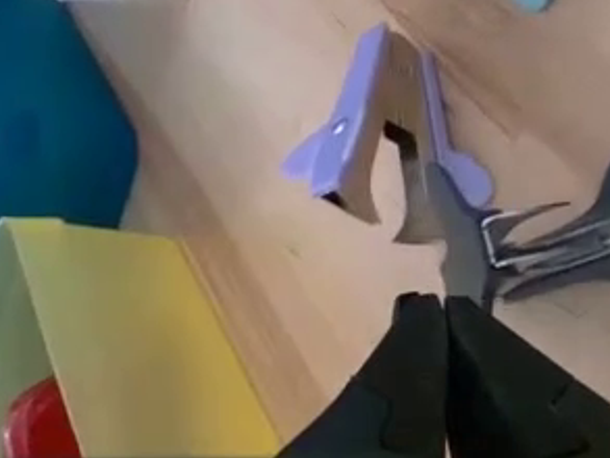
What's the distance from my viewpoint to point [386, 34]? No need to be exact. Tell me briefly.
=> From the lens, point [386, 34] is about 0.17 m away.
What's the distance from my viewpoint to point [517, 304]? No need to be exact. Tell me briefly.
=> From the lens, point [517, 304] is about 0.16 m away.
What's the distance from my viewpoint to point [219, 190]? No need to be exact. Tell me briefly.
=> From the lens, point [219, 190] is about 0.28 m away.
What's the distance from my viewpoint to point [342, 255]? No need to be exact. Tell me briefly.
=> From the lens, point [342, 255] is about 0.21 m away.
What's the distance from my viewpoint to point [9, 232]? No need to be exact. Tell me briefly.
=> From the lens, point [9, 232] is about 0.28 m away.
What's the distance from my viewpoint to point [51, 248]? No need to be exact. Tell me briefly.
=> From the lens, point [51, 248] is about 0.26 m away.
